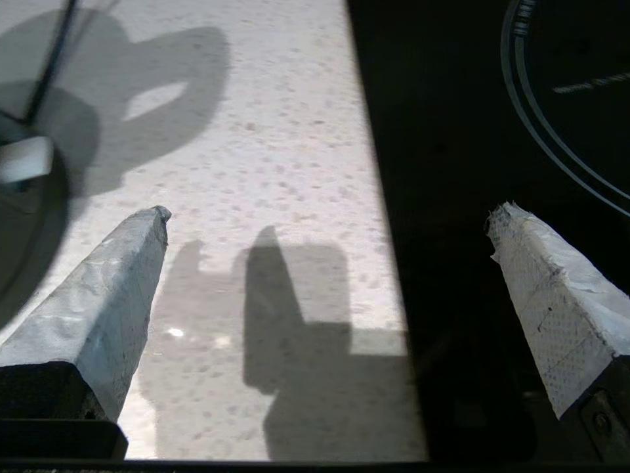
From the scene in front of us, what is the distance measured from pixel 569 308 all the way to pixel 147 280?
0.096 meters

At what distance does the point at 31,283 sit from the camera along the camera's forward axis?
0.647 ft

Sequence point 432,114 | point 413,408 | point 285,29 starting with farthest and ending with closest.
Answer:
point 285,29, point 432,114, point 413,408

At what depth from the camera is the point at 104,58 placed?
256 mm

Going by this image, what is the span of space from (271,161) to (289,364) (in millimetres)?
96

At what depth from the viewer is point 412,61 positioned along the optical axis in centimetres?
20.8

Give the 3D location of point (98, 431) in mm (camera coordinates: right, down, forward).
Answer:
(-33, 29, 62)

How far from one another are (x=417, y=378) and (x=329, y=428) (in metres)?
0.037

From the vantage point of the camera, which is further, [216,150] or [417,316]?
[216,150]

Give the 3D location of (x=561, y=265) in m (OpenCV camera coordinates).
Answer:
(0.054, 0.006, 0.096)

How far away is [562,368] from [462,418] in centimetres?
6.6

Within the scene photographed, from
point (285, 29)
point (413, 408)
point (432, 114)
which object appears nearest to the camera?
point (413, 408)

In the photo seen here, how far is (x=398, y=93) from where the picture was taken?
20.2cm

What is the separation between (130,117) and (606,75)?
0.230m

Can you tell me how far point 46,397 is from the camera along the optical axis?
0.211ft

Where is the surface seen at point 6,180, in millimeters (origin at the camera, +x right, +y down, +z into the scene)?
(-135, -25, 179)

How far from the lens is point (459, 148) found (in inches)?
7.29

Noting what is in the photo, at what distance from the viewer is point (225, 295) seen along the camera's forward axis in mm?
184

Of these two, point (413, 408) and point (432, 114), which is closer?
point (413, 408)

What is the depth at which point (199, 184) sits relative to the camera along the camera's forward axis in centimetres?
20.7

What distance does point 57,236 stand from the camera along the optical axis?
0.675ft

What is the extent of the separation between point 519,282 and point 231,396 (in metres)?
0.115
